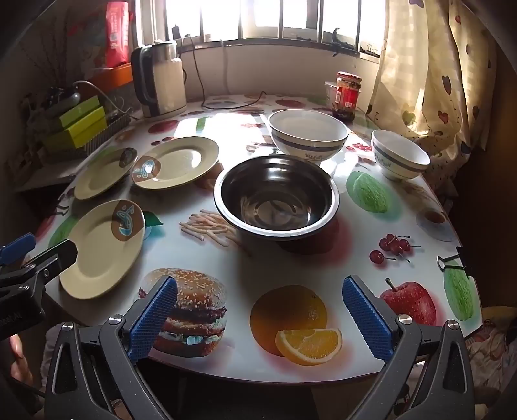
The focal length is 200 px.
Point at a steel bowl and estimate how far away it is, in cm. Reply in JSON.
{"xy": [277, 197], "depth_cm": 24.0}
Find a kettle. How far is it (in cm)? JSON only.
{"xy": [157, 67], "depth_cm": 36.2}
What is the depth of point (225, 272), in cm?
18.1
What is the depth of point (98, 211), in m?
0.221
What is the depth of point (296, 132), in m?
0.280
